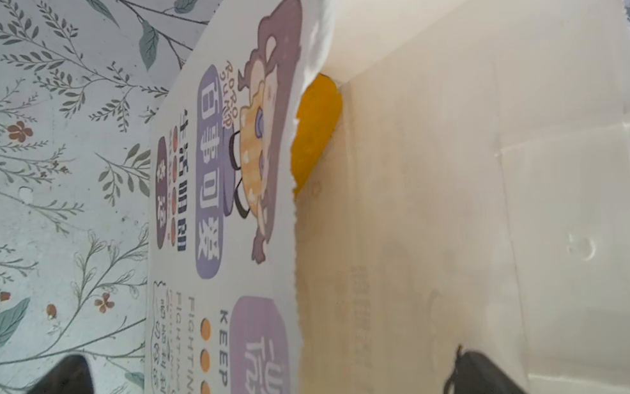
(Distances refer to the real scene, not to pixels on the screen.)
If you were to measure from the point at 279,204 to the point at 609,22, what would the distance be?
0.414 ft

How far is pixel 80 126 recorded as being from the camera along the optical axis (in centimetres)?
30.3

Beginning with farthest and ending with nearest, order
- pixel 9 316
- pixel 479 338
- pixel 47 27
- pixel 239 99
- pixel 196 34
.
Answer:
1. pixel 196 34
2. pixel 47 27
3. pixel 9 316
4. pixel 479 338
5. pixel 239 99

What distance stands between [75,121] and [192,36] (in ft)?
0.38

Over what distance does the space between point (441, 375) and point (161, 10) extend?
321 mm

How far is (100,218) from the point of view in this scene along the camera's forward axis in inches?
11.98

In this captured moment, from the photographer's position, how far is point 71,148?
29.9 cm

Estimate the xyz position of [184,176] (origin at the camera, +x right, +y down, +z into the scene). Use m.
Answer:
(-0.056, -0.009, 0.178)

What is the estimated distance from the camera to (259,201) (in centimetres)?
10.3

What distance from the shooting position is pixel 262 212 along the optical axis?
3.92 inches

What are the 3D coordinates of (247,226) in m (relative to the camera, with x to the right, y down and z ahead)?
(-0.018, 0.006, 0.109)

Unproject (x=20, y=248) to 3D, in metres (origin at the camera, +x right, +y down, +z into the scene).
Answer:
(-0.199, 0.032, 0.280)

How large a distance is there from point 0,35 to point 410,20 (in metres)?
0.29

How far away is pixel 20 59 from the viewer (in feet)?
0.94

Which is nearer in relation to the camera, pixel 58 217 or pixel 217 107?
pixel 217 107

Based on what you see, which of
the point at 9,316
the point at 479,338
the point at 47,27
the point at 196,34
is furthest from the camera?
the point at 196,34

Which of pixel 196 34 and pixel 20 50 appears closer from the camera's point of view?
pixel 20 50

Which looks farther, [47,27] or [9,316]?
[47,27]

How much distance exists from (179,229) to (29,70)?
0.674 feet

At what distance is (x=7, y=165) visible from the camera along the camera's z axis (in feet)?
0.92

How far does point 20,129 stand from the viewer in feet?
0.93

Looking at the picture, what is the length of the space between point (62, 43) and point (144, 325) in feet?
0.68

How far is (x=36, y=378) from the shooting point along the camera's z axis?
10.99 inches
